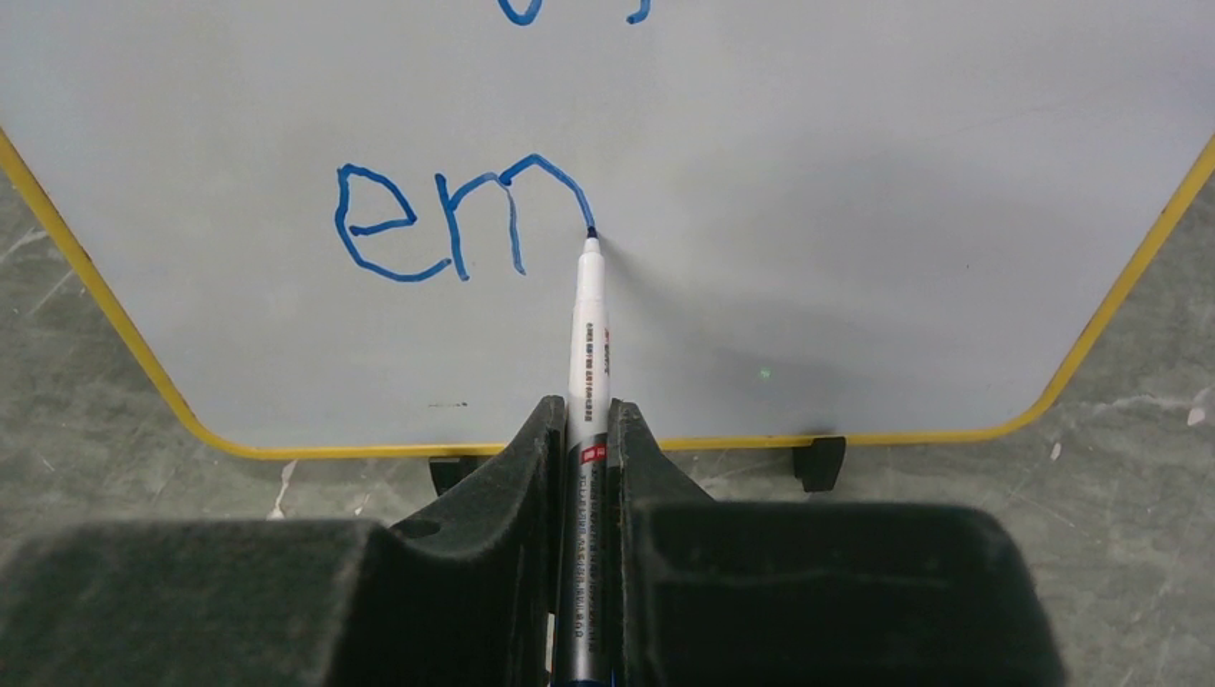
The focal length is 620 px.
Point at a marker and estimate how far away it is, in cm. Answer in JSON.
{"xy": [579, 643], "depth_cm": 9.6}
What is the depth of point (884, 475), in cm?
28.7
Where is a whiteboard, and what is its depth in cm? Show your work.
Pixel: (874, 175)
Endpoints: (50, 228), (1169, 228)
Size in pixels = 1169 - 50 = 1119 px
Real size ~ 34.7 cm
Depth = focal length * real size / size in pixels = 620 * 34.7 / 1119 = 19.2 cm
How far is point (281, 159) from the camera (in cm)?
17.3
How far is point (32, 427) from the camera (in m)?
0.28
